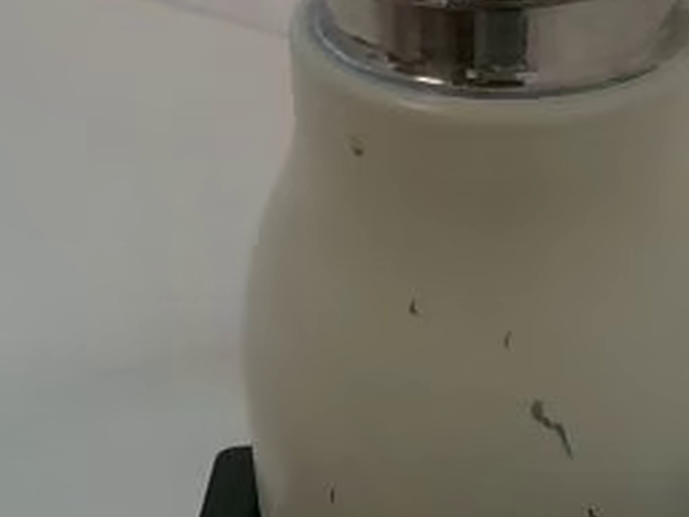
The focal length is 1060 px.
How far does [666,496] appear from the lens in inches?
5.49

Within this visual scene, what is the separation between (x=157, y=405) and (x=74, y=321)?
0.059 meters

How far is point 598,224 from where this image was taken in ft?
0.386

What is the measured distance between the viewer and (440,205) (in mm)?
115

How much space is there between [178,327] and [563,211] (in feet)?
0.981

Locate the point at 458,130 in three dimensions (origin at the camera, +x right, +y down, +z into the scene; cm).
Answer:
(1.2, -1.3, 11.0)

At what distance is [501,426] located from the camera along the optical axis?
4.95 inches

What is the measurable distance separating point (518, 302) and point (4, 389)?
0.969 ft

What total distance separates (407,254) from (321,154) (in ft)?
0.049

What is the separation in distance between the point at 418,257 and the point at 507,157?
0.053 feet

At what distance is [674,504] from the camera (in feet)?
0.462

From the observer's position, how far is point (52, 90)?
560 millimetres

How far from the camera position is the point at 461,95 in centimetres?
10.9

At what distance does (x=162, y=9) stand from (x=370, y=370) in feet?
1.794

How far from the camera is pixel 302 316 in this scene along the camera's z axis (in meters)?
0.132

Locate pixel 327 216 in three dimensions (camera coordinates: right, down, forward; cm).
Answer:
(-0.2, -0.5, 12.5)

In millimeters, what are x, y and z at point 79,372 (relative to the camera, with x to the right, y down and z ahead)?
(-91, 39, 384)

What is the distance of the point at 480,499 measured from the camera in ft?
0.430
